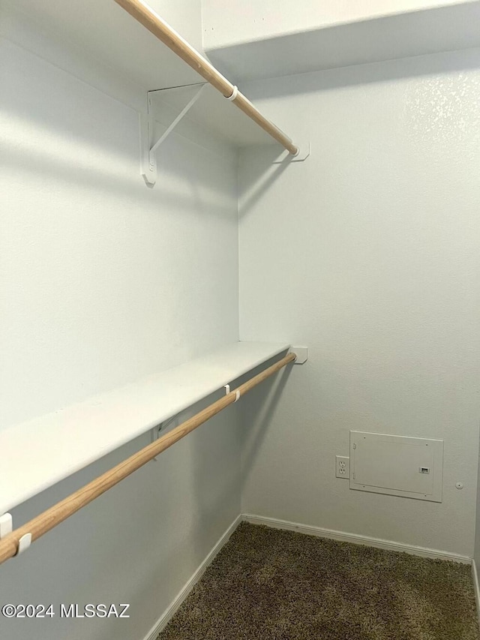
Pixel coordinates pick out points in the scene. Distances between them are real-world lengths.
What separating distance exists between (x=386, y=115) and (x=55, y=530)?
1.95 metres

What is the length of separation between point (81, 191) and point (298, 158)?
1.20 metres

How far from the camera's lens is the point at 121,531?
4.95 feet

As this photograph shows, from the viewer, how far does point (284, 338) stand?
2312mm

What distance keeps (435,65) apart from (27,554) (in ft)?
7.19

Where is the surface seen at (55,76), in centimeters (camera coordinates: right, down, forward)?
(-45, -60, 121)

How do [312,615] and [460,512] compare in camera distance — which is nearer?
[312,615]

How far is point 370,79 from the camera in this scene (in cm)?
206

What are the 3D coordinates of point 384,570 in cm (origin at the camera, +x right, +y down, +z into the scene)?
(60, 105, 204)

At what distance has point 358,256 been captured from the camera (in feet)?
7.06

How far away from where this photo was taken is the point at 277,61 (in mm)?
2035

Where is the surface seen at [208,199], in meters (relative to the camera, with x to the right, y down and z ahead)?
(-0.13, -0.50, 2.04)

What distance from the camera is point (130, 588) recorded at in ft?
5.10

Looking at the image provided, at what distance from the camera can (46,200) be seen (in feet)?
3.90

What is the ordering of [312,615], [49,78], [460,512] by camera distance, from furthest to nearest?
1. [460,512]
2. [312,615]
3. [49,78]

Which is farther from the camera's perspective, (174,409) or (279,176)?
(279,176)

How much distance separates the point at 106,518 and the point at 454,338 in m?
1.51

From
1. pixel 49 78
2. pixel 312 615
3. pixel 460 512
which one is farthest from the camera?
pixel 460 512

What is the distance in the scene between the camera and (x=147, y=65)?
1392mm

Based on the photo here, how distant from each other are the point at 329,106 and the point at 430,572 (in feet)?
6.64

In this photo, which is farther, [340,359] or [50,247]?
[340,359]

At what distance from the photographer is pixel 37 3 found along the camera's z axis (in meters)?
1.05

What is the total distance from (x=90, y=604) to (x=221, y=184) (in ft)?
5.40
